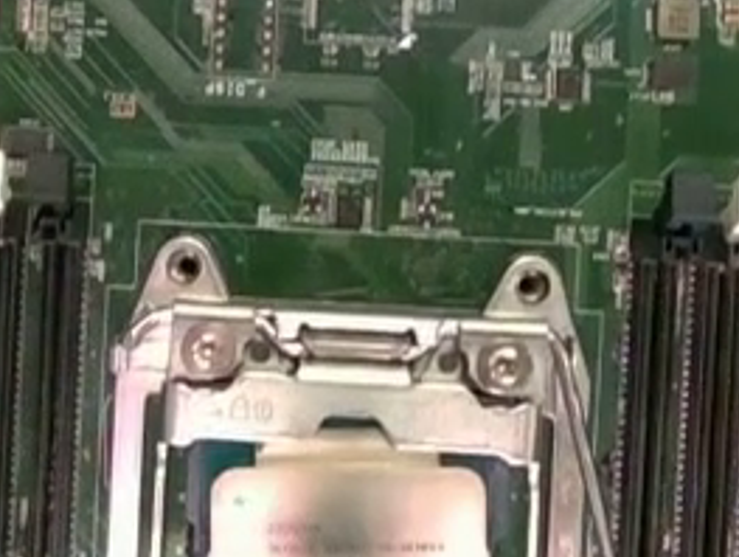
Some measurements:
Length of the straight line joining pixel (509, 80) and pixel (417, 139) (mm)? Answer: 18 mm
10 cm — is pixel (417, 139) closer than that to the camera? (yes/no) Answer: no
